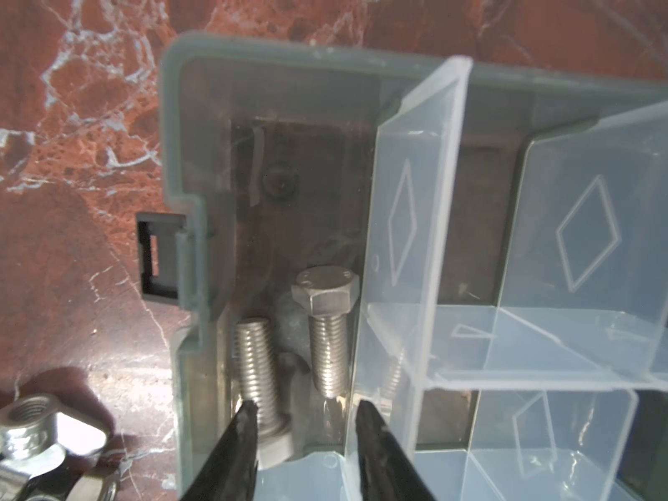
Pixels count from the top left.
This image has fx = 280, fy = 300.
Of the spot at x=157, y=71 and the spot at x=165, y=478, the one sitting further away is the spot at x=165, y=478.
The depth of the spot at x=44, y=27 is 9.2 cm.
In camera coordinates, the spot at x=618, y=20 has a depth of 12.9 cm.
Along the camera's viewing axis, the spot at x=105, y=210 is 10.6 cm out.
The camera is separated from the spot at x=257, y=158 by 11.0 cm.
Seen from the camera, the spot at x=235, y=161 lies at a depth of 10.9 cm.
